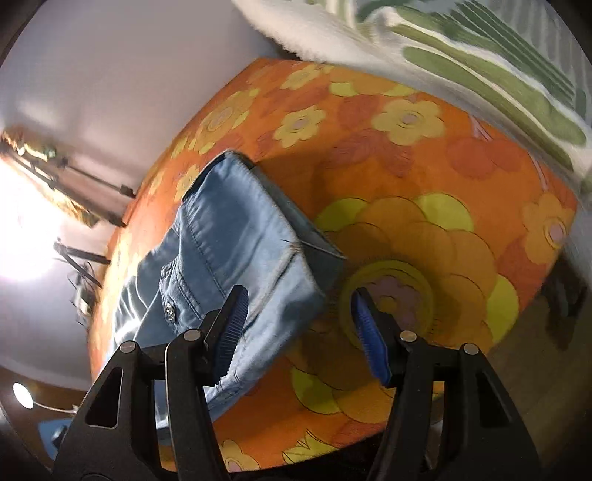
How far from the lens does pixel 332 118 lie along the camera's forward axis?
0.225m

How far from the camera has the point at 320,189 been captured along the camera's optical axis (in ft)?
0.642

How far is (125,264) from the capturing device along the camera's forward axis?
396 millimetres

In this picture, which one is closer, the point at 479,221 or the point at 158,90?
the point at 479,221

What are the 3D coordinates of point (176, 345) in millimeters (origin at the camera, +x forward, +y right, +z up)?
(67, -43, -41)

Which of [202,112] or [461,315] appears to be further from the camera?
[202,112]

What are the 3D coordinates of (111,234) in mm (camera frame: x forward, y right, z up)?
(552, -589, -6)

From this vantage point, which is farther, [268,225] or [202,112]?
[202,112]

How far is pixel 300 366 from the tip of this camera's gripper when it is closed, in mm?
63

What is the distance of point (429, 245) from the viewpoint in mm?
132

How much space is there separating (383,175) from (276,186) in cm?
9.3

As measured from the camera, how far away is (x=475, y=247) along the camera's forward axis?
114mm

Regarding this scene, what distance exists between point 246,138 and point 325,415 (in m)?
0.323

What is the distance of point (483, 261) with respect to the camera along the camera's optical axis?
0.109 meters

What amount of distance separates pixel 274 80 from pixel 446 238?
36.9cm

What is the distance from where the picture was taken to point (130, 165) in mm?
482

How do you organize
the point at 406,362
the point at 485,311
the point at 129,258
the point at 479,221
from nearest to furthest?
the point at 406,362 < the point at 485,311 < the point at 479,221 < the point at 129,258

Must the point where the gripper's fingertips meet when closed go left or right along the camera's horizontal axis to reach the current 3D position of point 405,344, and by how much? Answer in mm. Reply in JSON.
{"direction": "right", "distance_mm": 39}

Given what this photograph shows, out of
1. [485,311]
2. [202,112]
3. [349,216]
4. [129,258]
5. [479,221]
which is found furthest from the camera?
[202,112]

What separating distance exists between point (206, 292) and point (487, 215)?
22.9 centimetres

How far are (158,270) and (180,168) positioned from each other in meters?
0.239

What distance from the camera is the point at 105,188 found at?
1.512 ft

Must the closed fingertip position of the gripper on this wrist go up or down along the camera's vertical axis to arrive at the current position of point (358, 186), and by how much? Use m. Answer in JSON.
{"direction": "up", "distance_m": 0.074}

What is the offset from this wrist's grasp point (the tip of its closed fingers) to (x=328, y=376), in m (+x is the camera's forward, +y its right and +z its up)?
(0.004, 0.021, -0.063)

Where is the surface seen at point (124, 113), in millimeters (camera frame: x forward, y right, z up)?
(385, -422, 295)

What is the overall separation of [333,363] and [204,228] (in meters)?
0.164

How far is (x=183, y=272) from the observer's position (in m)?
0.194
